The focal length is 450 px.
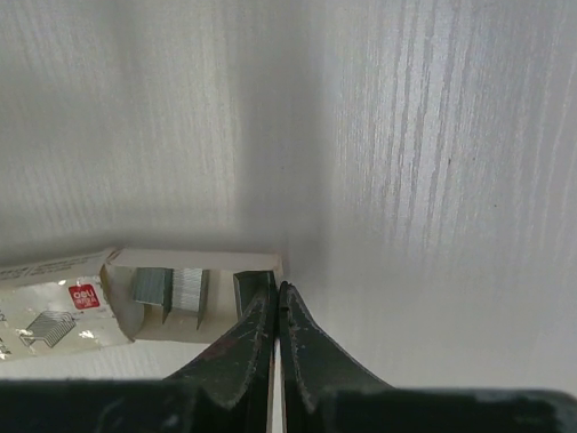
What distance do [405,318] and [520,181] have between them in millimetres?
60

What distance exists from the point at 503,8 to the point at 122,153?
113 millimetres

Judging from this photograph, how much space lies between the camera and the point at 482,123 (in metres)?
0.128

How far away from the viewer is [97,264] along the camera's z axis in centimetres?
14.0

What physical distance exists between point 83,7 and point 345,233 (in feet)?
0.322

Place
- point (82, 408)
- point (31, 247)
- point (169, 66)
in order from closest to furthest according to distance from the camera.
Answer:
point (82, 408)
point (169, 66)
point (31, 247)

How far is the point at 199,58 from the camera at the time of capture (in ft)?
0.407

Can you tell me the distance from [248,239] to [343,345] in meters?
0.055

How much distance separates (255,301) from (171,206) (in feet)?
0.144

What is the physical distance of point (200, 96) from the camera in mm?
128

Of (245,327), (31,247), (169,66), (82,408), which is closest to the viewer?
(82,408)

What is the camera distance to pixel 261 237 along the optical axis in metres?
0.147

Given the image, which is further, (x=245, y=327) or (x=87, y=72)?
(x=87, y=72)

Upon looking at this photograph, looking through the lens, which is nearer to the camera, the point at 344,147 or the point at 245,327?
the point at 245,327

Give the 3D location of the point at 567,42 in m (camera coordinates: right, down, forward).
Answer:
(0.073, -0.046, 0.118)

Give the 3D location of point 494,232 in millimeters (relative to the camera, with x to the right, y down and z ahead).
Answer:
(66, 5, 143)

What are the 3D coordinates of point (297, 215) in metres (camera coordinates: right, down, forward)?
(0.003, 0.000, 0.143)

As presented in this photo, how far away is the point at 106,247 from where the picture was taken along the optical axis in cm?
15.1

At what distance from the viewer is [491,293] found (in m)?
0.152

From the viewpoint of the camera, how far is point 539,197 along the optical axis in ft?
0.449

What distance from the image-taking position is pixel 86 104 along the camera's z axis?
0.429 ft

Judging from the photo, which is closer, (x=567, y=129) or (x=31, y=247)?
(x=567, y=129)
